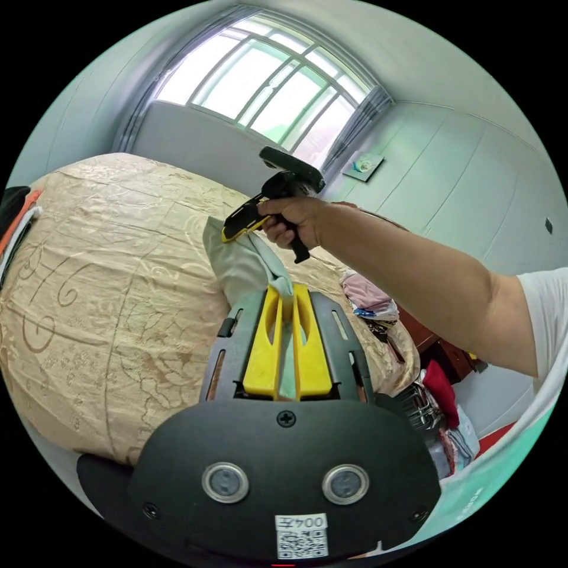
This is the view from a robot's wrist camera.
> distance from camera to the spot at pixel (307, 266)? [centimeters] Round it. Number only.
103
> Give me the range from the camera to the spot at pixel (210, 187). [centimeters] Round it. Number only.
114
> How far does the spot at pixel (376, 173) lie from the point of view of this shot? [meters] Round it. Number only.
1.69
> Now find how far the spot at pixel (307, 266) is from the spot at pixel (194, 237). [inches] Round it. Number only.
26
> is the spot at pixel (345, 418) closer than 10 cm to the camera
yes
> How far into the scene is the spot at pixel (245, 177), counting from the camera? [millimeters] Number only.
1897
